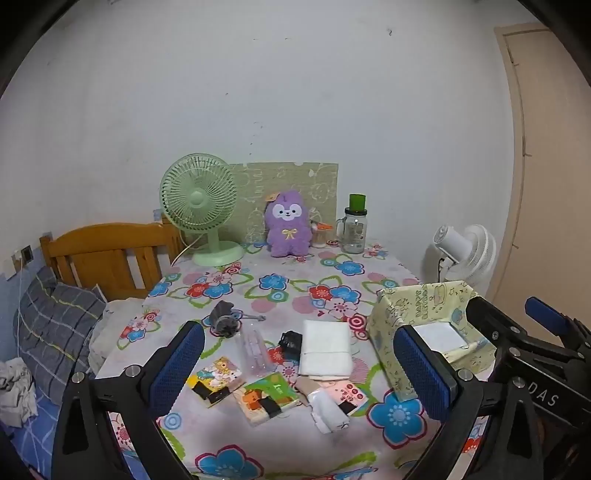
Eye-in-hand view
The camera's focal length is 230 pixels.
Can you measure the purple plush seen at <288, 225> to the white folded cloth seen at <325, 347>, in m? about 0.453m
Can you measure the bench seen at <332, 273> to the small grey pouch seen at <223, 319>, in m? about 0.328m
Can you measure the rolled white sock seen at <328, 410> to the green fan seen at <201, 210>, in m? about 0.513m
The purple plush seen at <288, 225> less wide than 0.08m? no
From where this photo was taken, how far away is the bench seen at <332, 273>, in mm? about 601mm
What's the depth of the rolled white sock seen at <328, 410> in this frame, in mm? about 234mm
